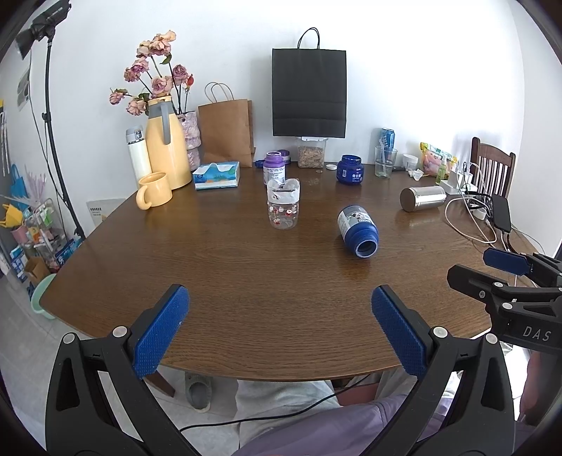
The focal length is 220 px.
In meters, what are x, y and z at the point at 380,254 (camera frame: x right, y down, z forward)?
(0.189, 0.059, 0.371)

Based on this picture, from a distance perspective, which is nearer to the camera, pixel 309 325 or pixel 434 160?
pixel 309 325

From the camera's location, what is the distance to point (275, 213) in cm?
42.2

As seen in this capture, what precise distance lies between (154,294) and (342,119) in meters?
0.719

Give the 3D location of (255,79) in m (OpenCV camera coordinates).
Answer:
(-0.091, -0.545, 0.689)

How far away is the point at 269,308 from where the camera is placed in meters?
0.284

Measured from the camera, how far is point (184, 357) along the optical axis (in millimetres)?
211

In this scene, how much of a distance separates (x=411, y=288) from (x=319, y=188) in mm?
399

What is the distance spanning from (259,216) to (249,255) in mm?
135

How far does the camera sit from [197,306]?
0.282 m

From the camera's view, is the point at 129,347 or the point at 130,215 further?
the point at 130,215

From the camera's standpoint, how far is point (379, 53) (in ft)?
1.945

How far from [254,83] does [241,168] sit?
34.1 cm

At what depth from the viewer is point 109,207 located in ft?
3.284

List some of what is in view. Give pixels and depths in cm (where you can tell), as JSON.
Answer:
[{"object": "steel cup", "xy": [423, 198], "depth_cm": 46.8}, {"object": "clear printed cup", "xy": [283, 203]}, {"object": "yellow jug", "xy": [166, 147], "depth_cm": 57.0}, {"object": "brown table", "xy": [246, 280], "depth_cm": 32.8}, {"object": "blue bottle-like cup", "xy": [358, 231], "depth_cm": 34.2}]

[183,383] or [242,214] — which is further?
[183,383]

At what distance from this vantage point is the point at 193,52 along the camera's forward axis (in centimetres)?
61.2

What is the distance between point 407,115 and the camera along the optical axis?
723mm
